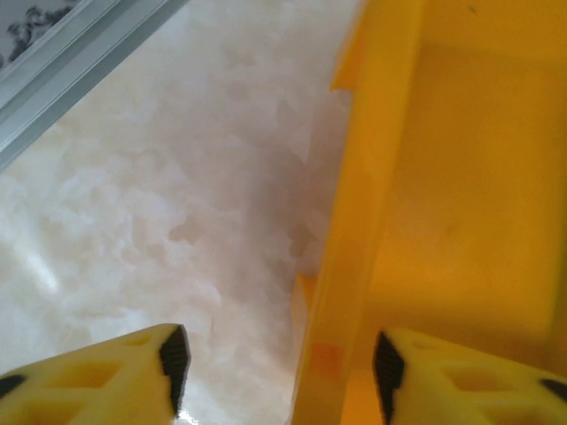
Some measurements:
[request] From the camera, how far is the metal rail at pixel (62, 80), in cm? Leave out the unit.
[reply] 15.0
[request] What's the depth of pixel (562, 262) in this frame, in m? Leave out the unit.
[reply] 0.146
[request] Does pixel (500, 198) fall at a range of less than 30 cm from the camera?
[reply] Yes
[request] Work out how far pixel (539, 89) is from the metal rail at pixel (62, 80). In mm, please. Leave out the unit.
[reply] 207
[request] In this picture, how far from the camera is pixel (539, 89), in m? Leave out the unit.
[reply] 0.149
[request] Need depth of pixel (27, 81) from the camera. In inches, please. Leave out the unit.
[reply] 5.8
